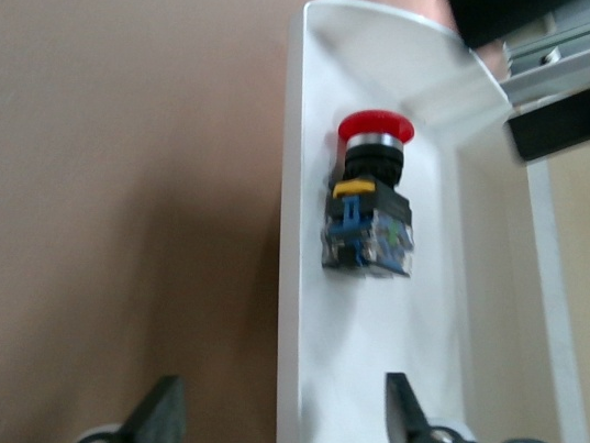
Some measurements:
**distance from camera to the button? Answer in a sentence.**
I'd estimate 17.0 cm.

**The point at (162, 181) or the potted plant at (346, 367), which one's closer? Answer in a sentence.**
I can't answer that: there isn't a potted plant in the photo.

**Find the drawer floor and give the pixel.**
(352, 333)

